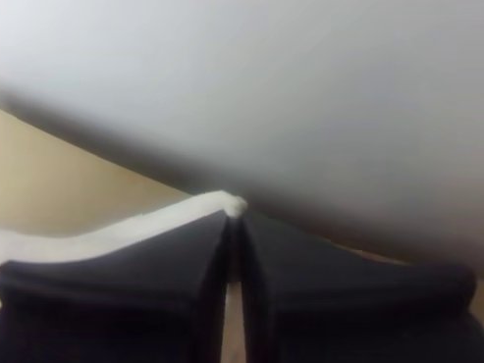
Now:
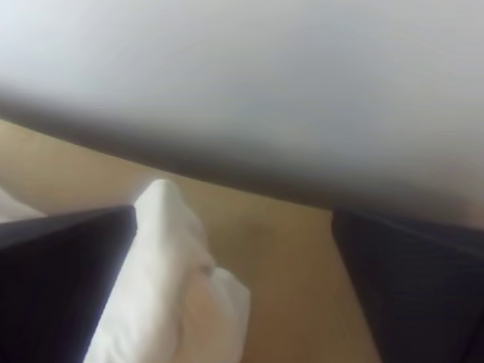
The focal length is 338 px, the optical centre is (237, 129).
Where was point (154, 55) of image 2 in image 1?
[258, 114]
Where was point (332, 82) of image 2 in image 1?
[414, 151]
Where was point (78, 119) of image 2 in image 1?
[168, 161]
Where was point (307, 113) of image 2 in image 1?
[389, 175]
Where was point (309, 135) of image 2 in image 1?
[387, 194]
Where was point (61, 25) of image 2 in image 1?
[165, 76]
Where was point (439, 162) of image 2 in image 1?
out of view
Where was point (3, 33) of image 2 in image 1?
[99, 72]
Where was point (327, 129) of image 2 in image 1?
[404, 189]
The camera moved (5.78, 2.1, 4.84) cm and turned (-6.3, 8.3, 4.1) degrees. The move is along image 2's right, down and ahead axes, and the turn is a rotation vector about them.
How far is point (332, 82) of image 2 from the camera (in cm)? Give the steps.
In image 1: (414, 151)
Lens distortion: too large to triangulate
Estimated depth ≈ 35.1 cm
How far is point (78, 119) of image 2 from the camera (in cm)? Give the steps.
In image 1: (168, 161)
Lens distortion: too large to triangulate
Estimated depth ≈ 49.3 cm
